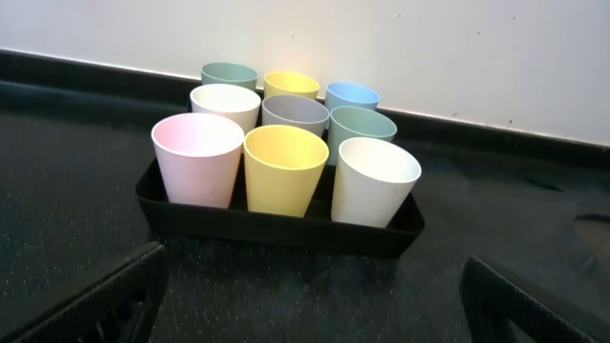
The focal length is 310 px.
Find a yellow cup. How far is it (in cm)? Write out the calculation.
Pixel: (287, 151)
Opposite edges: (278, 214), (288, 126)
Size in the image = √((288 - 278)² + (214 - 126)²) = 89 px
Real size ≈ 8.5 cm
Depth = focal length × real size / size in the image = 310 × 8.5 / 89 = 29.6 cm
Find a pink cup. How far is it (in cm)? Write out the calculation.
Pixel: (197, 138)
Opposite edges: (190, 204), (200, 113)
Size in the image = √((200 - 190)² + (204 - 113)²) = 92 px
Real size ≈ 8.5 cm
Depth = focal length × real size / size in the image = 310 × 8.5 / 92 = 28.6 cm
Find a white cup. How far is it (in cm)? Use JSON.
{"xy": [384, 184], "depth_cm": 25.1}
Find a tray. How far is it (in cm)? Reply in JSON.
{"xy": [312, 232], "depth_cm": 27.7}
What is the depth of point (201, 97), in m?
0.34
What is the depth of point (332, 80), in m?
0.48
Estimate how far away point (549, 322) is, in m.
0.07
